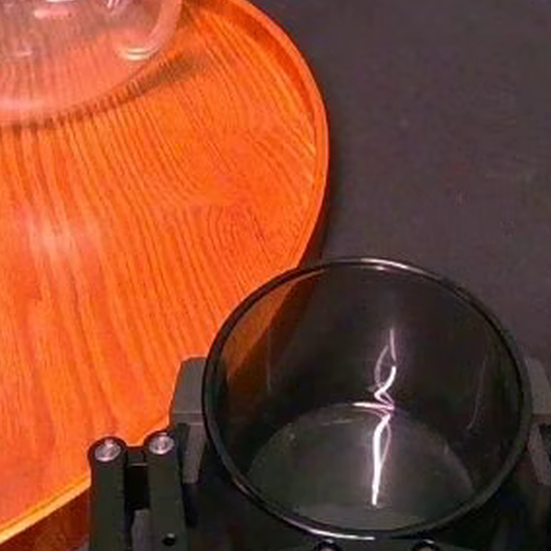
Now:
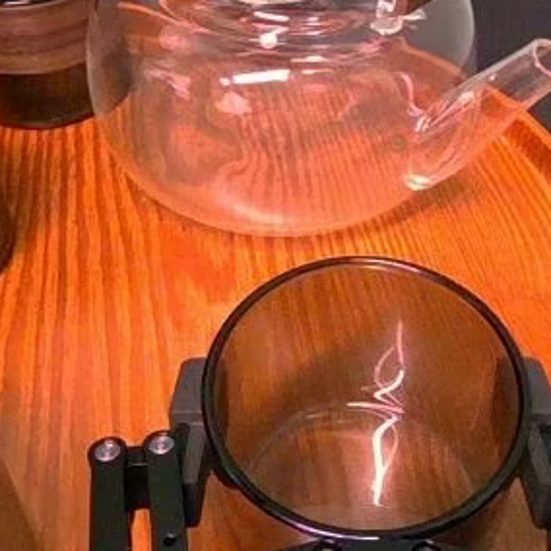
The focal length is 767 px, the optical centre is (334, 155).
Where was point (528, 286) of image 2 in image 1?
[240, 126]
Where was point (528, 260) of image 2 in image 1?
[242, 108]
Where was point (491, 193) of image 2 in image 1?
[215, 66]
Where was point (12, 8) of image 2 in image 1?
out of view
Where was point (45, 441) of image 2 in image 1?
out of view
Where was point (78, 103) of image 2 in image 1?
out of view
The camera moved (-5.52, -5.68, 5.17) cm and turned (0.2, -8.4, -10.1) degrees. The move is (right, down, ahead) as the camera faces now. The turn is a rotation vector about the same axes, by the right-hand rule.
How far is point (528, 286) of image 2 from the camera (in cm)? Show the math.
Match in image 1: (240, 126)
Lens distortion: small
Corrected for the turn = (240, 126) rotated by (-0.2, 8.4, 10.1) degrees = (359, 123)
Shift in x = 359 - 528 = -169 px
Pixels from centre = 359 - 334 = 25 px
Depth = (focal length · move right - pixels from centre · move ahead) / shift = (767 · (-5.52) - 25 · 5.17) / (-169) = (-4233.84 - 129.25) / (-169) = -4363.09 / (-169) = 25.8 cm
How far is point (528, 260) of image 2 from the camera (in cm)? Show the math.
Match in image 1: (242, 108)
Lens distortion: small
Corrected for the turn = (242, 108) rotated by (-0.2, 8.4, 10.1) degrees = (364, 106)
Shift in x = 364 - 528 = -164 px
Pixels from centre = 364 - 334 = 30 px
Depth = (focal length · move right - pixels from centre · move ahead) / shift = (767 · (-5.52) - 30 · 5.17) / (-164) = (-4233.84 - 155.1) / (-164) = -4388.94 / (-164) = 26.8 cm
